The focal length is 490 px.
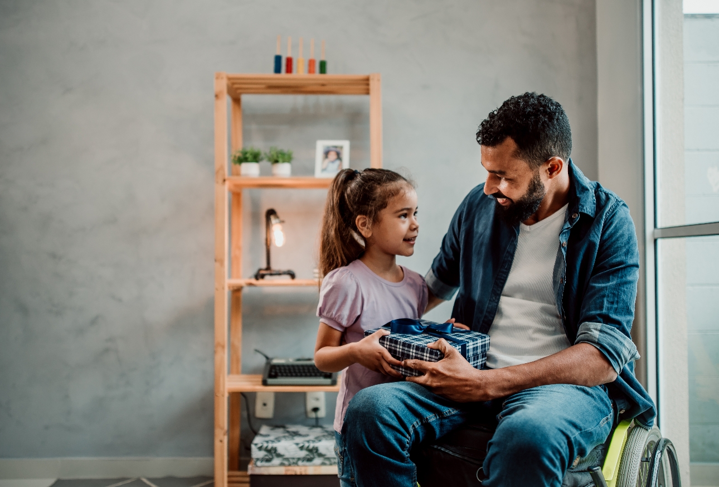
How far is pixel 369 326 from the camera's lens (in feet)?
4.36

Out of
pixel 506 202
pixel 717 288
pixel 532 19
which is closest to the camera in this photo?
pixel 506 202

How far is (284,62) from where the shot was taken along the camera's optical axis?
7.51 feet

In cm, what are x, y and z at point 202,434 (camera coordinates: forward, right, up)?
(229, -73, -89)

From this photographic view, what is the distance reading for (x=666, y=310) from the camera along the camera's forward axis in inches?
73.5

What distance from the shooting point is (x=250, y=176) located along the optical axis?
2.04 metres

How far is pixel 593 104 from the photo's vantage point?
226 centimetres

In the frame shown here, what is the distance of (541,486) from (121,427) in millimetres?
2035

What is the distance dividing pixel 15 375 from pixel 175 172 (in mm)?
1214

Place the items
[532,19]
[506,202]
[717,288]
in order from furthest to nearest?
[532,19] → [717,288] → [506,202]

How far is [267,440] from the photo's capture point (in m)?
2.03

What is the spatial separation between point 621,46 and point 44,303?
110 inches

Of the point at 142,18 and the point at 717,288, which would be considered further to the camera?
the point at 142,18

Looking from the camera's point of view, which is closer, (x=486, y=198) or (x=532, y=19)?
(x=486, y=198)

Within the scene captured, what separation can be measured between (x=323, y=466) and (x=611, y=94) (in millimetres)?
1981

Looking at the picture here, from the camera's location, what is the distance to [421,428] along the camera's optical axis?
112 centimetres

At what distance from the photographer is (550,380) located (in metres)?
1.15

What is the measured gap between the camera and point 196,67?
2293 mm

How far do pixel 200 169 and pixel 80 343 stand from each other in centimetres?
99

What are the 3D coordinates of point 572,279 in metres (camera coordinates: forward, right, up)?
(1.27, 0.55, -0.09)

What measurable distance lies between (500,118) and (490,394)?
712 mm

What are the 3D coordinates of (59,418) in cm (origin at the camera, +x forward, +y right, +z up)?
(230, -141, -82)

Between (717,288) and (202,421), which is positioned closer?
(717,288)
